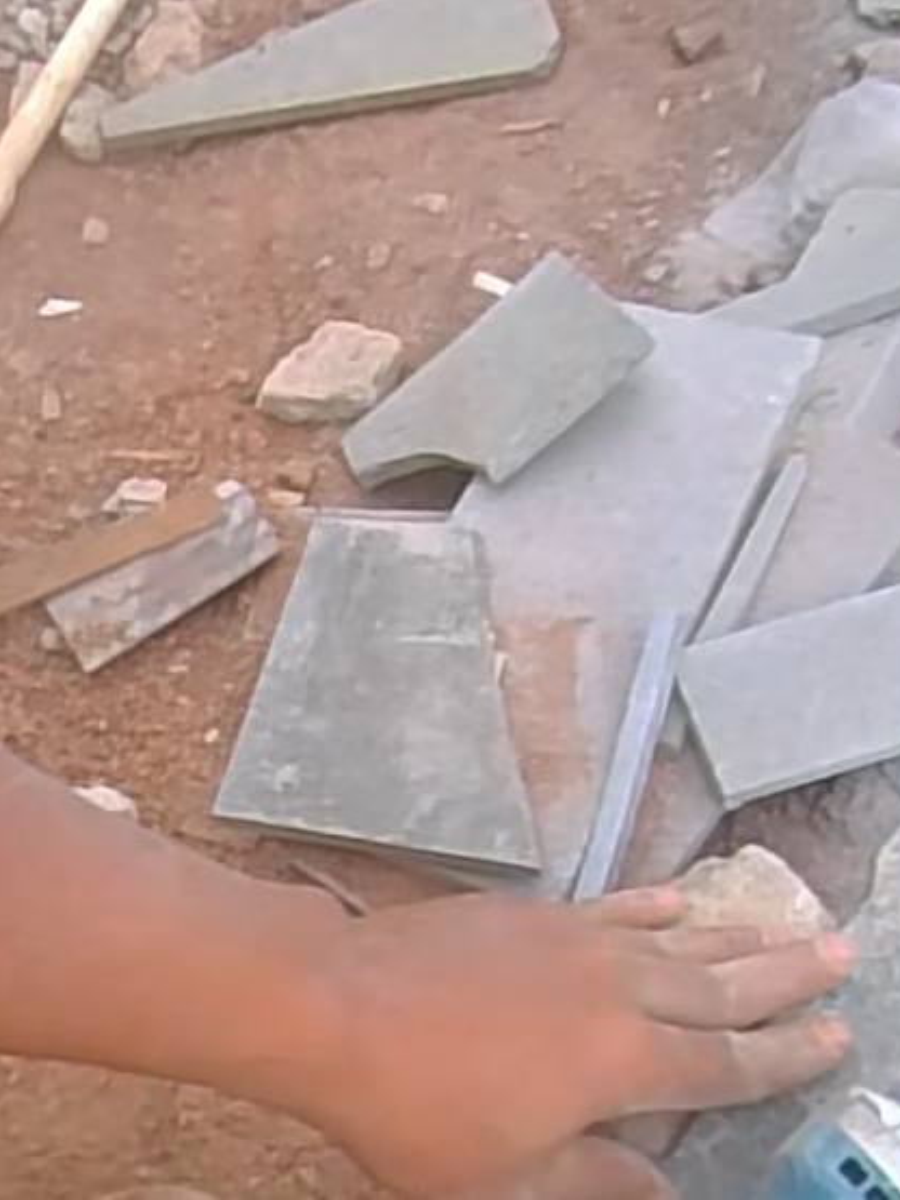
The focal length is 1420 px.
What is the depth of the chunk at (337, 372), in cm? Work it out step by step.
Opposite edges: (280, 421), (387, 331)
Real size: about 7.5 cm
Size in pixels = sqrt((387 - 280)^2 + (421 - 331)^2) = 140 px
Distance = focal length * real size / size in pixels = 1420 * 7.5 / 140 = 76.1 cm
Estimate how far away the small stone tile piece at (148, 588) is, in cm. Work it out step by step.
Opposite edges: (64, 644), (261, 510)
Real size: about 11.4 cm
Size in pixels = sqrt((261 - 64)^2 + (644 - 510)^2) = 238 px
Distance = focal length * real size / size in pixels = 1420 * 11.4 / 238 = 68.0 cm
